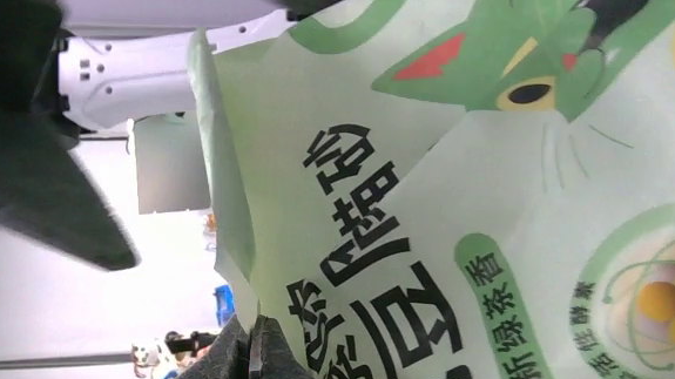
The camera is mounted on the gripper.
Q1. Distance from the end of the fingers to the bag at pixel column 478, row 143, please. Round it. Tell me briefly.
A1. About 8 cm.

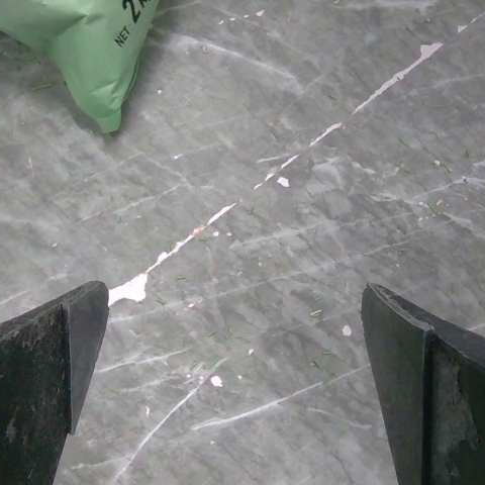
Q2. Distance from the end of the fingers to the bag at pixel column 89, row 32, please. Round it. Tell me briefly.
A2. About 18 cm.

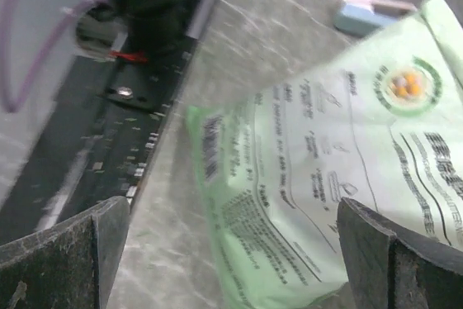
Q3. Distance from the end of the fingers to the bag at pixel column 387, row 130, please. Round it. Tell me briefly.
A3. About 17 cm.

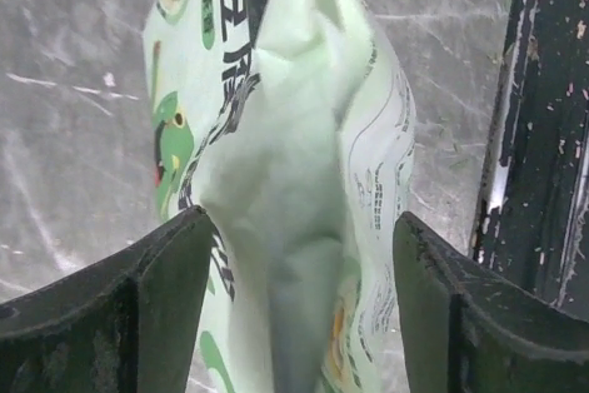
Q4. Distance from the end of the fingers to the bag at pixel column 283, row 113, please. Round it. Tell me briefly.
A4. About 5 cm.

